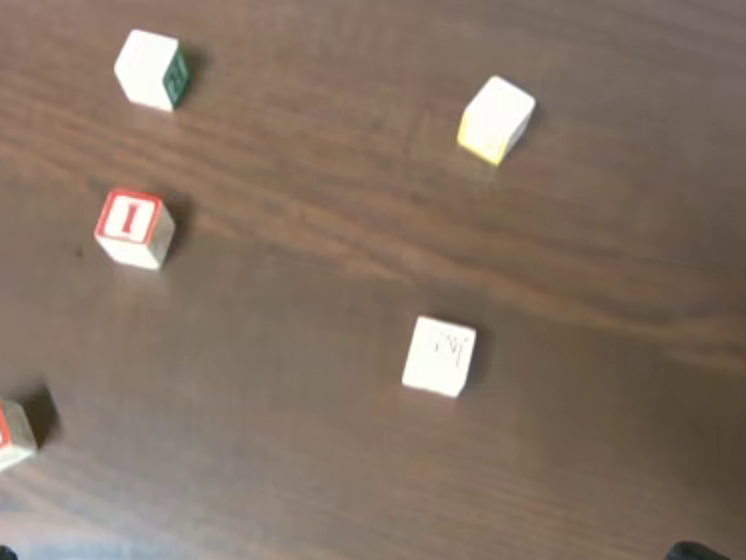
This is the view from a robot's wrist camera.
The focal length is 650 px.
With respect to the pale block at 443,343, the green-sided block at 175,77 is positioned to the left in the frame.
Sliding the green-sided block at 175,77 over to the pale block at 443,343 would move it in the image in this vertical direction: down.
